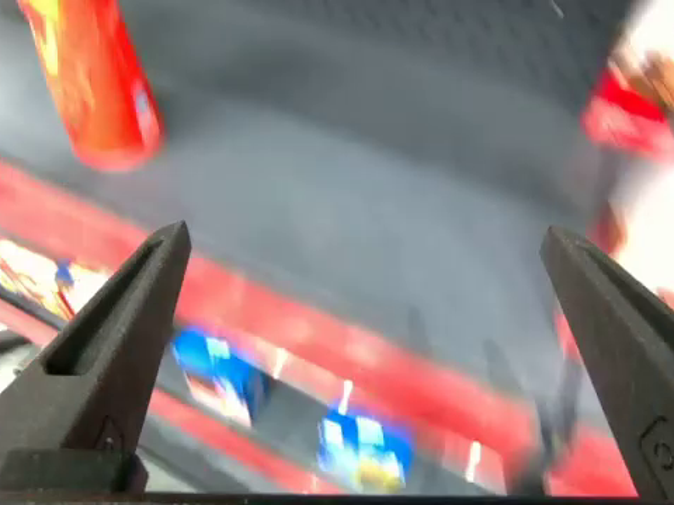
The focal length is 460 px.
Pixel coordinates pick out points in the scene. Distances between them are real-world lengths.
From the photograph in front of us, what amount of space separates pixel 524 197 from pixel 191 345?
0.38 m

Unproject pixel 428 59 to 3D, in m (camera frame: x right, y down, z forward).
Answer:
(0.087, -0.183, 0.436)

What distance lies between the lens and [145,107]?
317 mm

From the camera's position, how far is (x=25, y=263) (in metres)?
0.61

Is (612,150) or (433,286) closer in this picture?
(433,286)

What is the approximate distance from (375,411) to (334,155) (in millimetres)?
181

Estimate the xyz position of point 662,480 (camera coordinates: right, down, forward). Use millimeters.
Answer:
(55, 39, 79)

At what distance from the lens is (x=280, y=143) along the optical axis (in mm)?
345

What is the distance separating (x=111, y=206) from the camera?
29.6cm

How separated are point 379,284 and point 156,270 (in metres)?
0.18

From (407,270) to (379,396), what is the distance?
0.08m

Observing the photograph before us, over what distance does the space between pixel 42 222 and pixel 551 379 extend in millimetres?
335

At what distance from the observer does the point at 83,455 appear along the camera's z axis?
62mm

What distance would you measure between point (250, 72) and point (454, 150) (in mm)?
188

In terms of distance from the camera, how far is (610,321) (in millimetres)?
93

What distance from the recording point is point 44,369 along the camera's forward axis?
0.08m

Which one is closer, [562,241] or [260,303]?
[562,241]

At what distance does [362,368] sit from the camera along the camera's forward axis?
0.842 feet

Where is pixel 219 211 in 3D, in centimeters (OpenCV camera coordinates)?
(-7.6, -2.7, 29.9)

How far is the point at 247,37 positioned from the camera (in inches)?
16.99

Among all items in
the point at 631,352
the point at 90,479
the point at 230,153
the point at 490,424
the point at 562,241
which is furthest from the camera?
the point at 230,153

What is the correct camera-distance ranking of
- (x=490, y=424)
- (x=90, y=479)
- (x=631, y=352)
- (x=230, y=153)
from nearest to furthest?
(x=90, y=479), (x=631, y=352), (x=490, y=424), (x=230, y=153)

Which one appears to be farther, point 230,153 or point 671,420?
point 230,153
